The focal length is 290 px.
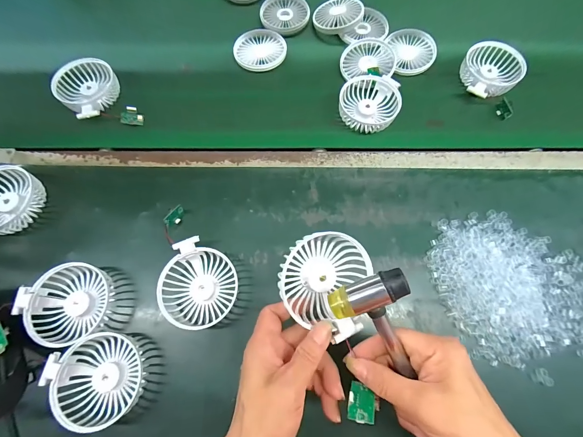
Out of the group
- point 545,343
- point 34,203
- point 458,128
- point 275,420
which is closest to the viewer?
point 275,420

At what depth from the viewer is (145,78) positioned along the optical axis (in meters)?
0.457

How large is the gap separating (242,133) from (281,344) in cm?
32.7

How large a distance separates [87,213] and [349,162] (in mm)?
366

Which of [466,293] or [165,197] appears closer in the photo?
[466,293]

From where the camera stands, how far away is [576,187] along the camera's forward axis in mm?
394

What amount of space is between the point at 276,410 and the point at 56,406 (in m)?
0.243

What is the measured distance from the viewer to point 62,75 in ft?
1.437

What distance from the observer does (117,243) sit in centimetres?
37.3

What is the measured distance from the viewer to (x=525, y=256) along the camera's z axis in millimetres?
355

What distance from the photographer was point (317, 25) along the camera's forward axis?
1.671ft

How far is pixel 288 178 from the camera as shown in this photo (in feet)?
1.314

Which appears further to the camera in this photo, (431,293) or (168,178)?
(168,178)

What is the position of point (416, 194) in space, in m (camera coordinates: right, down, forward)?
(0.171, -0.033, 0.394)

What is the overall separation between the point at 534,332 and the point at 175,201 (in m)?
0.467

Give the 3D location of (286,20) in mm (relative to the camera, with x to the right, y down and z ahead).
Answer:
(-9, -351, 511)

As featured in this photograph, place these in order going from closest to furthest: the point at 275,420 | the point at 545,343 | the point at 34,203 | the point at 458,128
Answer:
the point at 275,420
the point at 545,343
the point at 34,203
the point at 458,128

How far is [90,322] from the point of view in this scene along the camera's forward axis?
337 millimetres

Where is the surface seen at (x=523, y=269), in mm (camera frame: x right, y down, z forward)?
(280, 61, 348)

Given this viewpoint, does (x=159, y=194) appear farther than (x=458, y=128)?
No

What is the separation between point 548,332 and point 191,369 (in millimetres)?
409

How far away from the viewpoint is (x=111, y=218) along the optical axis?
38.4cm

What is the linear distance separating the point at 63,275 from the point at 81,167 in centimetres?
15.3
